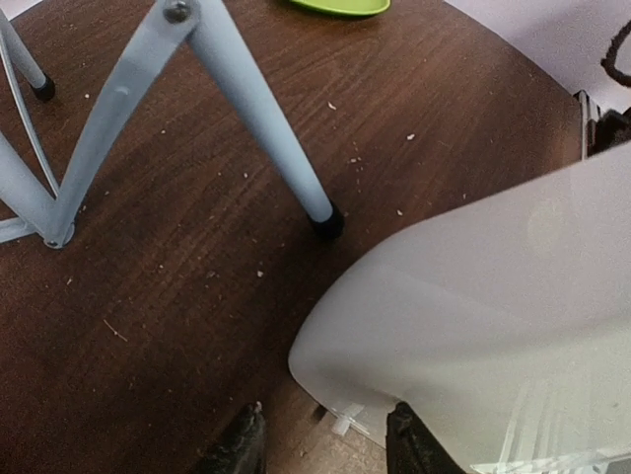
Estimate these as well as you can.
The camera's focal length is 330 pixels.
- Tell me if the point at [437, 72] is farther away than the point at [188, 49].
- Yep
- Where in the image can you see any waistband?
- No waistband in view, so I can't say.
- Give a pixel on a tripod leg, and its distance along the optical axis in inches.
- [257, 110], 4in
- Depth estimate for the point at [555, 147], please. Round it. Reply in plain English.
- 12in.
